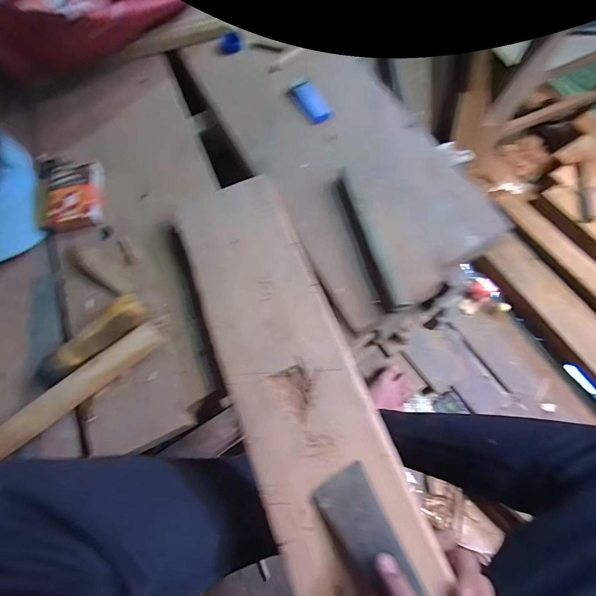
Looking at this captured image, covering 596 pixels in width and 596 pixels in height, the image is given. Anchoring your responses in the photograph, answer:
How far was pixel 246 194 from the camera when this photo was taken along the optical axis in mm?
398

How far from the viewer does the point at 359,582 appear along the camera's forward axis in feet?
0.849

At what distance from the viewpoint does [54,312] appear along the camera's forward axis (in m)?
0.388

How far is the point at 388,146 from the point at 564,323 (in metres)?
0.873

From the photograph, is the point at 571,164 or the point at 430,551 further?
the point at 571,164

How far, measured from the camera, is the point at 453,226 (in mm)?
395

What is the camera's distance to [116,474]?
0.303 m

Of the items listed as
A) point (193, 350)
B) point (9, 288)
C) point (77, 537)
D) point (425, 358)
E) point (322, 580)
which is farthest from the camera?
point (425, 358)

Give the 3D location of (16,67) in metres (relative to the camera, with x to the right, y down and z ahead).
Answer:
(-0.376, -0.308, 0.456)

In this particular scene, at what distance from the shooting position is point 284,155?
0.439 metres

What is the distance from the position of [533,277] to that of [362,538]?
1017mm

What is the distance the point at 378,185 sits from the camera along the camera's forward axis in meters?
0.411

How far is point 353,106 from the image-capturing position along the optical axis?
0.467m

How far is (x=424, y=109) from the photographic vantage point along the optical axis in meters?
0.812

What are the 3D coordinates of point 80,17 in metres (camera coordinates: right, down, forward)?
(-0.252, -0.325, 0.394)

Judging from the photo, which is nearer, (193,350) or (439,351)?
(193,350)

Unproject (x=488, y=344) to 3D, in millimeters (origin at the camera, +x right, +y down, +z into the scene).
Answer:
(581, 142, 1038)

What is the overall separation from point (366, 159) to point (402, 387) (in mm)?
534

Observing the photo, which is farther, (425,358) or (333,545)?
(425,358)

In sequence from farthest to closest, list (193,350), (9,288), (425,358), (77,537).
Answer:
(425,358)
(9,288)
(193,350)
(77,537)

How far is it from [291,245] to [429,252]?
154mm

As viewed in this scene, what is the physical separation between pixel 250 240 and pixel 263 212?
39 millimetres

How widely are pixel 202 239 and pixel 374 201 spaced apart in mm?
201
